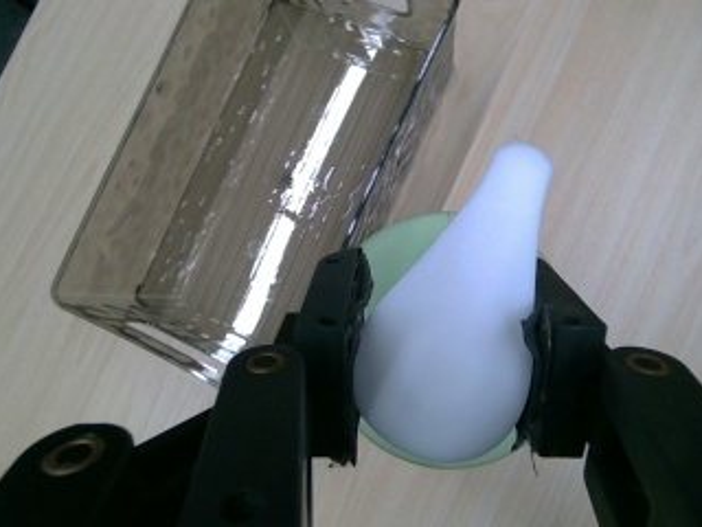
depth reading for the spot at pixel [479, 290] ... 8.7 cm.
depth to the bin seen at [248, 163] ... 35.7 cm.
